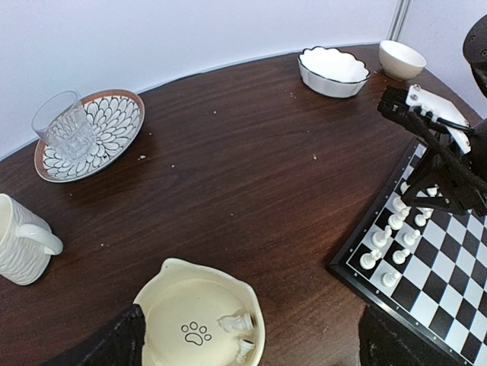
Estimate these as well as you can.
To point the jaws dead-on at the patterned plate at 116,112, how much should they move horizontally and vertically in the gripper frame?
Left: 24.2 cm / up: 4.8 cm

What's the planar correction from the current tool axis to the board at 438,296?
Right: 21.7 cm / down: 11.9 cm

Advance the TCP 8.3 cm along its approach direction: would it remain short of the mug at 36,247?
Yes

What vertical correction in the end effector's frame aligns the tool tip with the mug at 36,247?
Down: 7.4 cm

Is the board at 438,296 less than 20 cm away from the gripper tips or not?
No

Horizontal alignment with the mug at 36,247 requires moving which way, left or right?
Left

